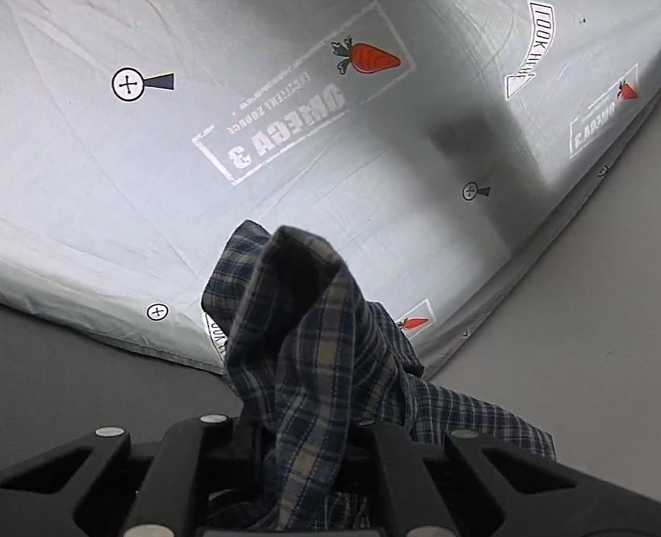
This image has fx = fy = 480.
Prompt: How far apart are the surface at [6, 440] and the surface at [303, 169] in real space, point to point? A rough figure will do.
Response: approx. 396mm

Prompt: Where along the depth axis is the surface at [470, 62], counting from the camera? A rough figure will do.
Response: approx. 502mm

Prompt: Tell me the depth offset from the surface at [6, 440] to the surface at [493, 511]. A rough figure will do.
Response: approx. -242mm

